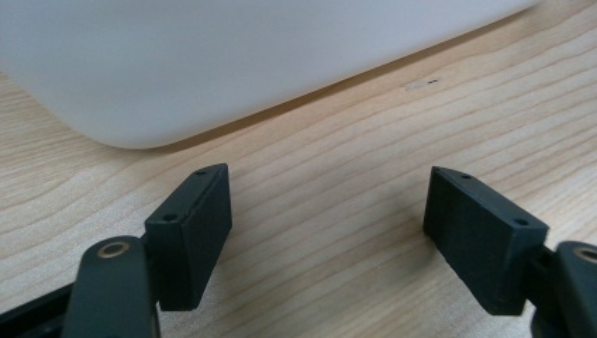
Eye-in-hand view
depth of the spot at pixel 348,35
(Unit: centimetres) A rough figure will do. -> 11 cm.
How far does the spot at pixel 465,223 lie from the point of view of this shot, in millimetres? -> 72 mm.
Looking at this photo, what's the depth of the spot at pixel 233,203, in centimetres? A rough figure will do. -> 11 cm.
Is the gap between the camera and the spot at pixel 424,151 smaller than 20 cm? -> Yes.
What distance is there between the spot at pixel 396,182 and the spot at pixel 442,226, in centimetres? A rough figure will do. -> 3 cm.
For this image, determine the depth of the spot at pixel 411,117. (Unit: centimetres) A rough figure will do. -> 13 cm.
